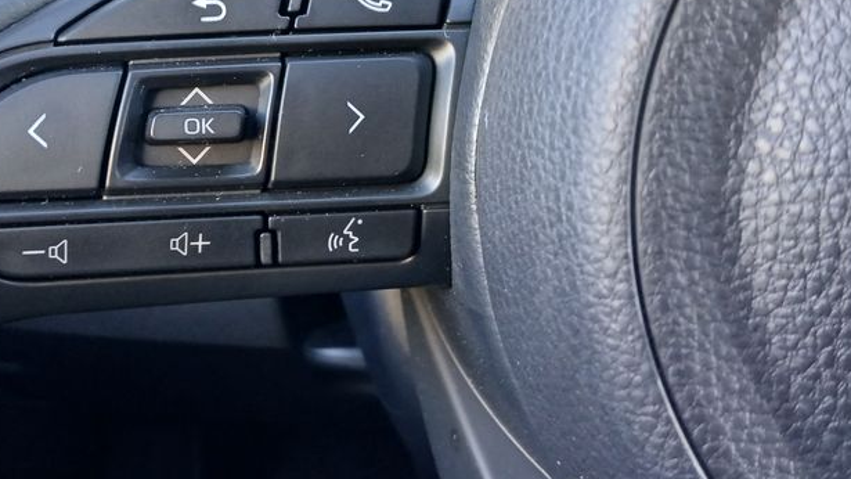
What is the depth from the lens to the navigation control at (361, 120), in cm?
14.7
